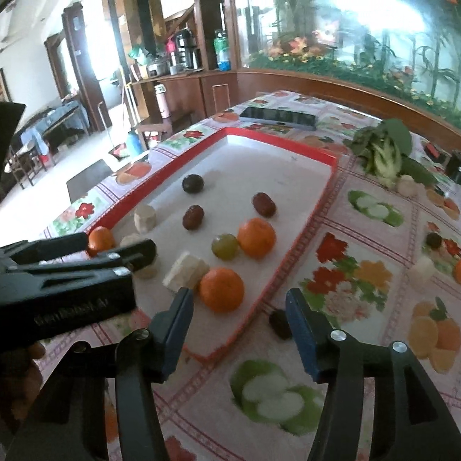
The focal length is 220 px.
**From the viewpoint of someone looking back toward the camera, is the orange at (221,287) left of the tangerine at (101,240)?**
yes

**Does the tangerine at (101,240) fall inside the right half of the frame?**
no

**If this image loads line by line from the top down, which of the orange at (221,287) or the dark fruit at (192,183) appears on screen first?**
the dark fruit

**With one ping from a sonar on the camera, would it pick up the echo off the orange at (221,287) after the one off the dark fruit at (192,183)?**
no

